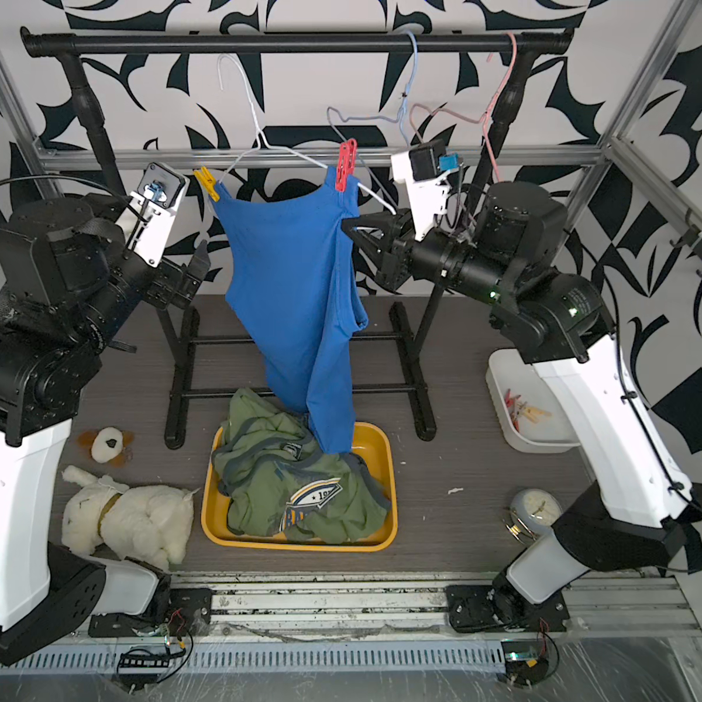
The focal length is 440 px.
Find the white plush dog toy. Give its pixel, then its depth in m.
(152, 525), 0.741 m
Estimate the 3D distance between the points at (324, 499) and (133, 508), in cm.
33.3
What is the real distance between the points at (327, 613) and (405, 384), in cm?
51.8
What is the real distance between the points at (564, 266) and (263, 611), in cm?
103.5
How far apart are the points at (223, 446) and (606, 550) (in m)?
0.63
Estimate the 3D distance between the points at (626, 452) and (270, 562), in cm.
61.2
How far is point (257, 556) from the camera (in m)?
0.81
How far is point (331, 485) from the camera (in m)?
0.80
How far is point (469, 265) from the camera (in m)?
0.45
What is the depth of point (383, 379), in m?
1.07
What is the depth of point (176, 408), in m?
0.97
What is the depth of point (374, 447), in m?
0.93
